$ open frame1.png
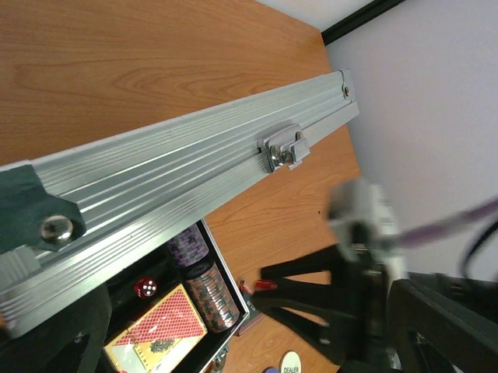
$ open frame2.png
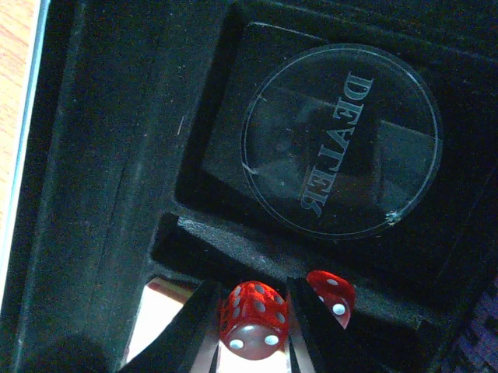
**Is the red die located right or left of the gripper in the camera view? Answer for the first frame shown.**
Left.

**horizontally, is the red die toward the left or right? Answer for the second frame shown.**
Right.

